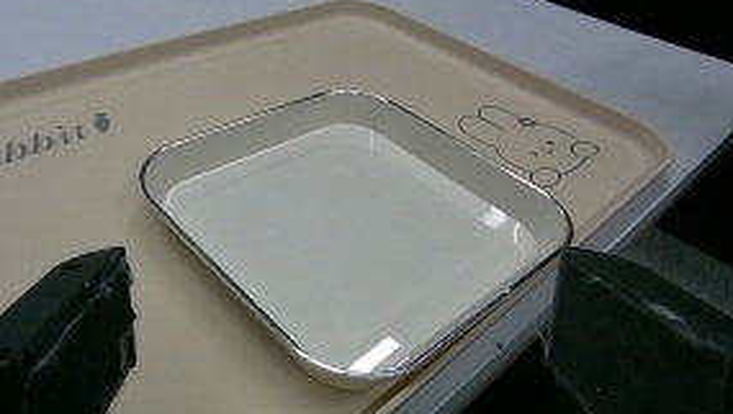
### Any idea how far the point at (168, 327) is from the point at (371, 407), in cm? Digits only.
8.1

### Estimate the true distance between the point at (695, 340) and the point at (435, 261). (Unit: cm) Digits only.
19.2

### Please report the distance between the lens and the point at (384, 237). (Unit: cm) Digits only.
26.7

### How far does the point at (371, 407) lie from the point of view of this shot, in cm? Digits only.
19.5

